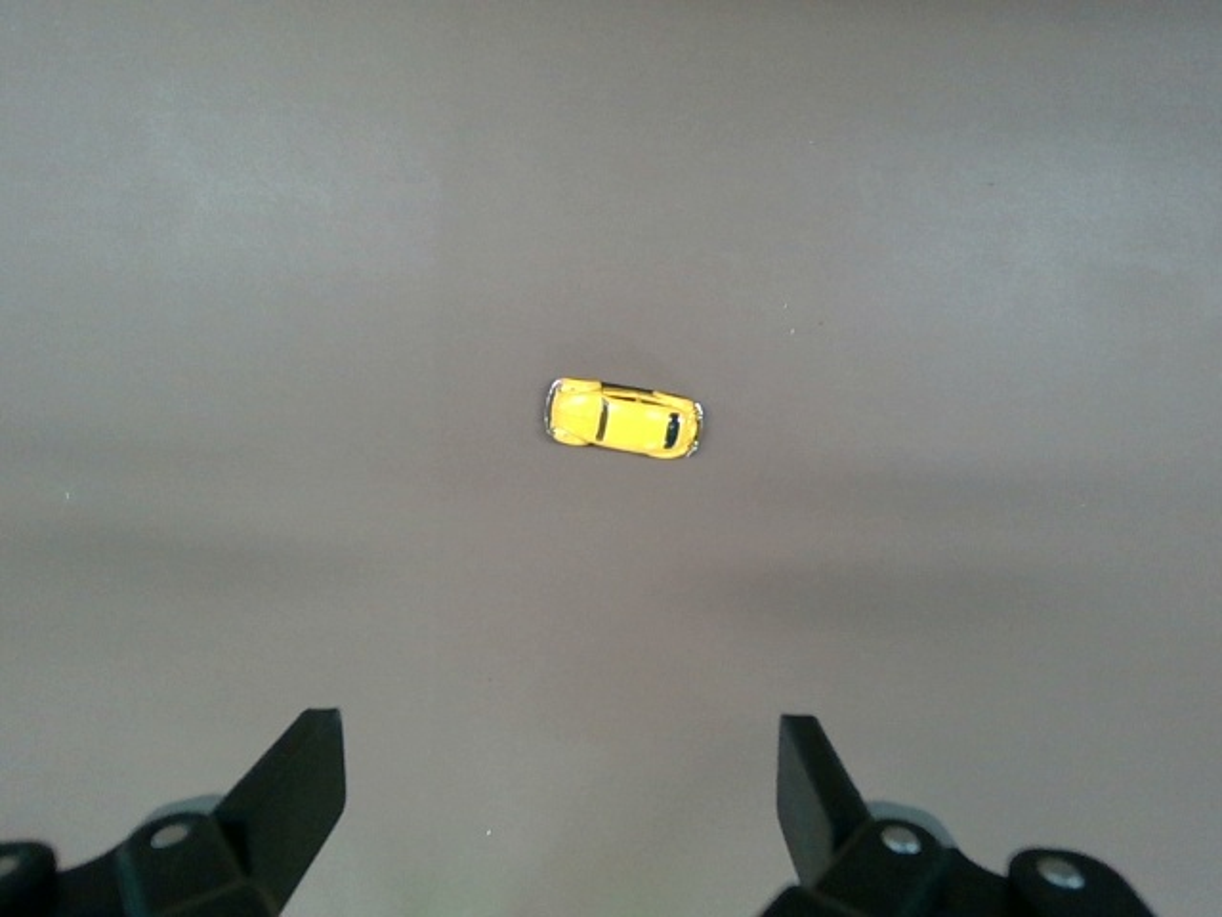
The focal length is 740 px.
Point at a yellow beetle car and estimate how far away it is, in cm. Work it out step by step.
Pixel: (587, 411)
Edge pixels: (547, 407), (700, 430)
Span in pixels = √((700 - 547)² + (430 - 407)²) = 155 px
Physical span ≈ 11.1 cm
Distance = focal length · physical span / span in pixels = 740 · 11.1 / 155 = 53.0 cm
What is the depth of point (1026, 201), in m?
0.521
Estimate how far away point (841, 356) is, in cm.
54.2
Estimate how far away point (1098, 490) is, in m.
0.565
